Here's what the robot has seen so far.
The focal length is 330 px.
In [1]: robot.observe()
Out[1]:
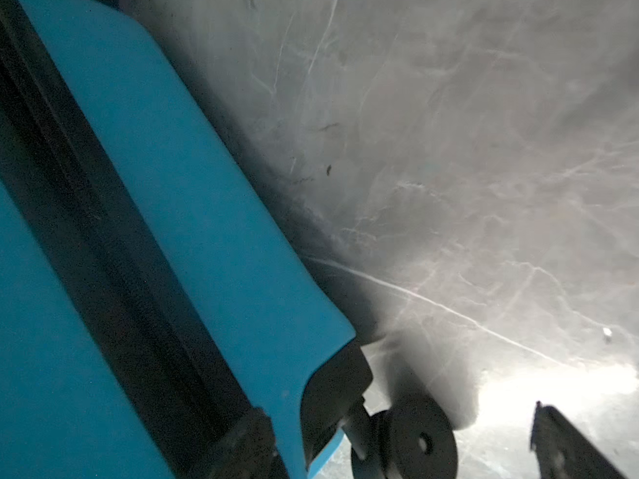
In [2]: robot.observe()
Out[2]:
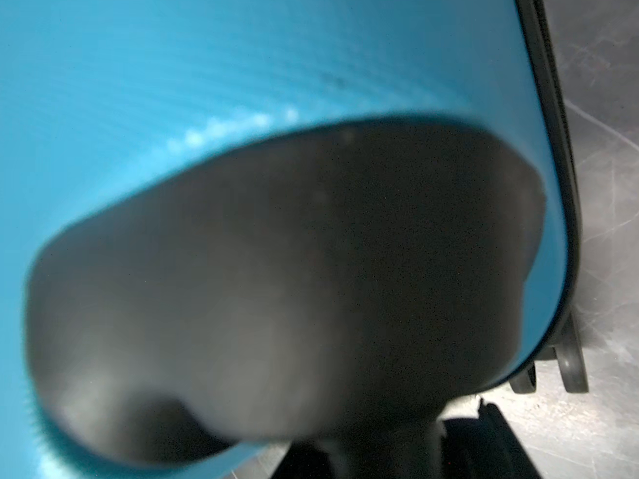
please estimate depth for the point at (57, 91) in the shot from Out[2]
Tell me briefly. About 5.8cm from the camera.
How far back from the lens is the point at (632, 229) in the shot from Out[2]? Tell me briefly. I'd say 16.3cm.
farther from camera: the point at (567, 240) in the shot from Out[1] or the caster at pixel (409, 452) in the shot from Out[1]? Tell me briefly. The more distant is the caster at pixel (409, 452) in the shot from Out[1].
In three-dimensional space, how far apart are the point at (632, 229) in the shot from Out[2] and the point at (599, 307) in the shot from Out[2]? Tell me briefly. It's about 5.0cm.
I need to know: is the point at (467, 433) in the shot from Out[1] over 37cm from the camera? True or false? False
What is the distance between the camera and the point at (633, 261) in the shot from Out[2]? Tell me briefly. Close to 16.4cm.
